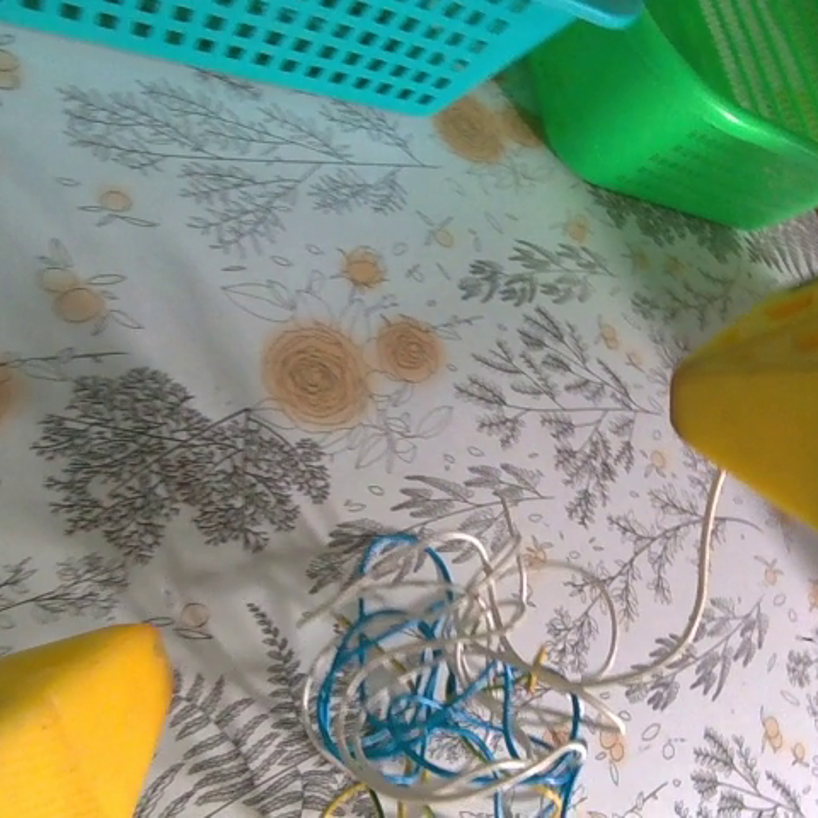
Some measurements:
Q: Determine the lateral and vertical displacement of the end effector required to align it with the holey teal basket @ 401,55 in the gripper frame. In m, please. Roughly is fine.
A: 0.04 metres left / 0.08 metres up
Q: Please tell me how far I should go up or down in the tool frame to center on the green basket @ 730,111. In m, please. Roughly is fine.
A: 0.06 metres up
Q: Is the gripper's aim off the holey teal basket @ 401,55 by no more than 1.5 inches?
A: no
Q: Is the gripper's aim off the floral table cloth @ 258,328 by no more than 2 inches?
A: no
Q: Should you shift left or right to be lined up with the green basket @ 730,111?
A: right
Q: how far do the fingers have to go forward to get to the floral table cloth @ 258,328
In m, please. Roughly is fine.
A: 0.15 metres
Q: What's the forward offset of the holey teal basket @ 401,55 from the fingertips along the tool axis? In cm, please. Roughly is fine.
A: 23 centimetres
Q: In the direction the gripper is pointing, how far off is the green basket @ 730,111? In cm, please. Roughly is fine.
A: 25 centimetres
